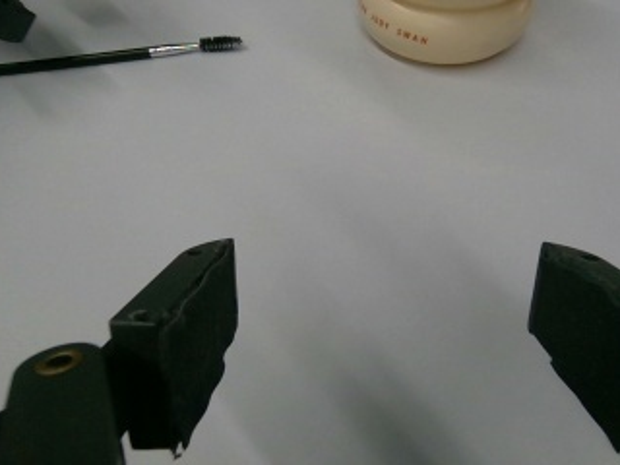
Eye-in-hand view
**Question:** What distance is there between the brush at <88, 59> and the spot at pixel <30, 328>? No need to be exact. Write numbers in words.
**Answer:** seventeen centimetres

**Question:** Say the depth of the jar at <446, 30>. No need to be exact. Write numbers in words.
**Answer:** twenty-one centimetres

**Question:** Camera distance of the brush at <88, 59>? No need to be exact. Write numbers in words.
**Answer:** twenty-seven centimetres

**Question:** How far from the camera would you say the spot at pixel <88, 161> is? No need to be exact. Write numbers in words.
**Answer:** twenty-two centimetres

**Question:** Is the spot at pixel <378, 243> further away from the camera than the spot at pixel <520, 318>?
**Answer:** yes

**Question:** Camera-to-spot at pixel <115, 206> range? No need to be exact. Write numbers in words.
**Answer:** twenty centimetres

